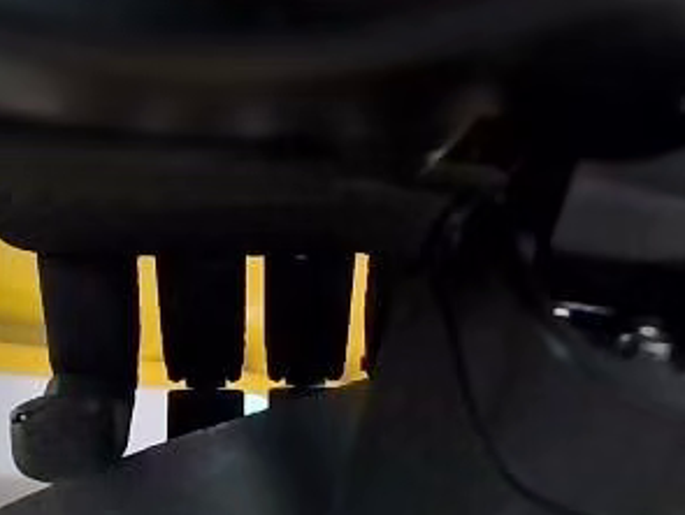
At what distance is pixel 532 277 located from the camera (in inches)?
2.67

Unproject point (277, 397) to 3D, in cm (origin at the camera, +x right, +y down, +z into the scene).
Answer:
(-1.4, 3.1, 15.2)

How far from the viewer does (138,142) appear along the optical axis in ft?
0.205

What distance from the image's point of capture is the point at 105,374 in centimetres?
12.7

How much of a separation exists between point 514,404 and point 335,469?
0.030m

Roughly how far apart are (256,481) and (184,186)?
0.044 m

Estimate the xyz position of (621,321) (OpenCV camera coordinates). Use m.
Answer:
(0.025, 0.006, 0.068)

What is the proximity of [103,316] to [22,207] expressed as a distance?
53 mm

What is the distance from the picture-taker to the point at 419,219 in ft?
0.245

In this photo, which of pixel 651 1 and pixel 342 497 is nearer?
pixel 651 1

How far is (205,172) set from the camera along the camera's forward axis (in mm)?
66

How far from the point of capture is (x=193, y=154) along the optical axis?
64mm

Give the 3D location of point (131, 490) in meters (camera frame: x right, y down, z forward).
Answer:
(-0.032, 0.035, 0.101)

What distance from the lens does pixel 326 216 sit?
7.5cm

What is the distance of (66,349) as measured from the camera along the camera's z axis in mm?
125

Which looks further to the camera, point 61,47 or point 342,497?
point 342,497

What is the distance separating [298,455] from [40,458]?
54mm

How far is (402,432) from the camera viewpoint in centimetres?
7.4

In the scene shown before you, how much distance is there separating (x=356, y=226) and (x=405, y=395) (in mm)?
18
